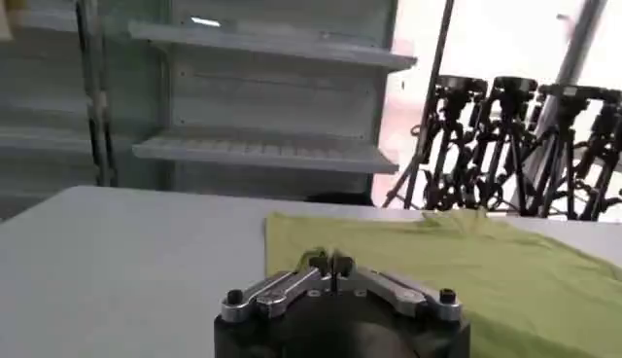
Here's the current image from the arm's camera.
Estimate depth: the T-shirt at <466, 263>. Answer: 45.8 cm.
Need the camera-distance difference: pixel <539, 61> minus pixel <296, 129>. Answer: 26.2 cm.
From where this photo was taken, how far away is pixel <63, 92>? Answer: 127.8 cm.
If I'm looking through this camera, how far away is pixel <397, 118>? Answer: 148.8 cm.
